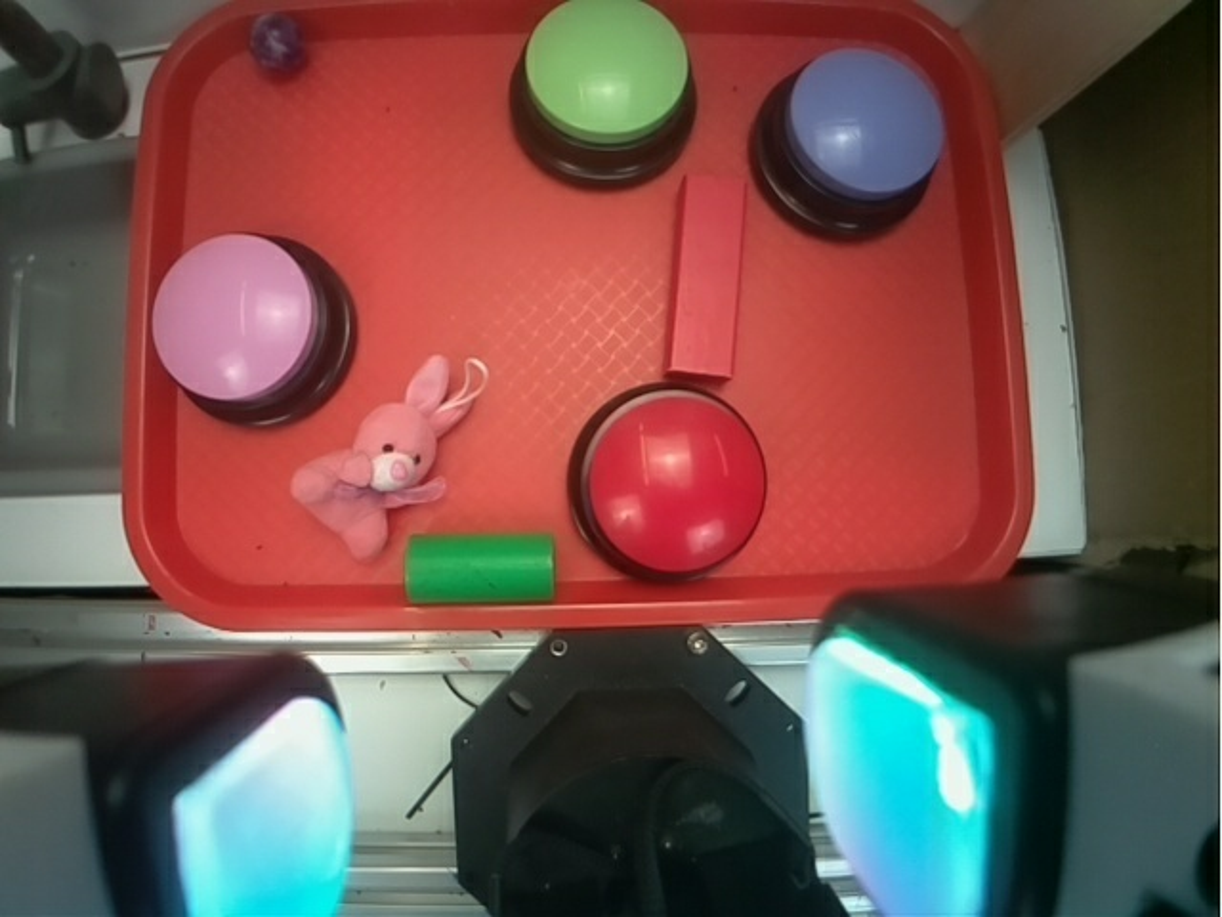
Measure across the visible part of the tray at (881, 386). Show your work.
True size ≈ 40.1 cm
Opposite edges: (130, 315), (1018, 315)
Size in the image = 1018 − 130 = 888 px
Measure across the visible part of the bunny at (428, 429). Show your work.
True size ≈ 9.5 cm
Opposite edges: (324, 524), (488, 375)
Size in the image = √((488 − 324)² + (524 − 375)²) = 222 px
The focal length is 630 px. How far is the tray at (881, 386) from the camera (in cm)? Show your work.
Distance from the camera = focal length × true size ÷ size in the image = 630 × 40.1 ÷ 888 = 28.4 cm
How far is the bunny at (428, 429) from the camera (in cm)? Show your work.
Distance from the camera = focal length × true size ÷ size in the image = 630 × 9.5 ÷ 222 = 27.0 cm
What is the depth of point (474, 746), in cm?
26.2
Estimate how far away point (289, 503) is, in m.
0.28
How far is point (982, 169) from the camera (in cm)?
28.2
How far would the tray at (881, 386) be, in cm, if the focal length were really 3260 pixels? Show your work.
Distance from the camera = focal length × true size ÷ size in the image = 3260 × 40.1 ÷ 888 = 147.2 cm
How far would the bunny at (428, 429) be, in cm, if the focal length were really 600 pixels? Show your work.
Distance from the camera = focal length × true size ÷ size in the image = 600 × 9.5 ÷ 222 = 25.7 cm
